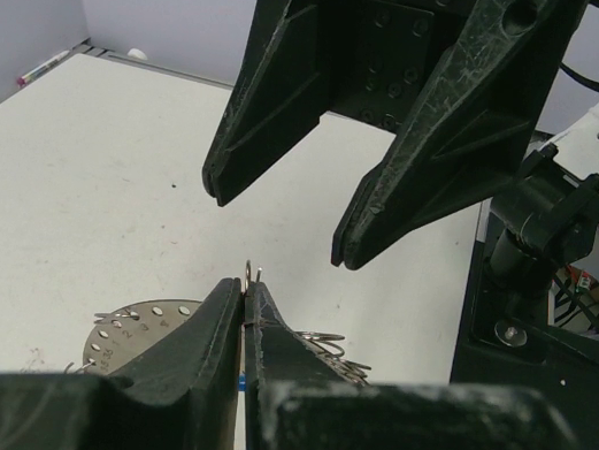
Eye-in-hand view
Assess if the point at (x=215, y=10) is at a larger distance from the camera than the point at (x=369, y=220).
yes

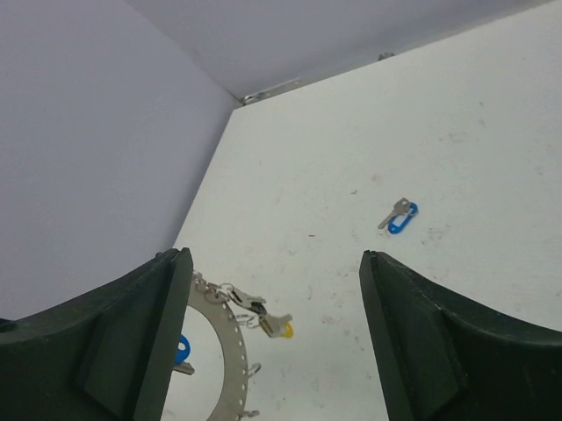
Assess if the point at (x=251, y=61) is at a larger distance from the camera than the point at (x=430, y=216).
yes

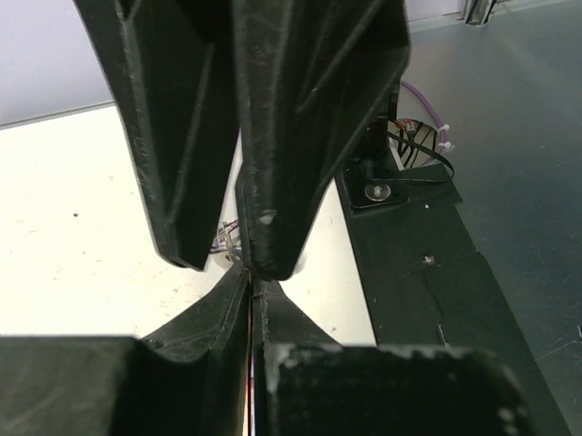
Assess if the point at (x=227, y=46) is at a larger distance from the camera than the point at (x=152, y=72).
yes

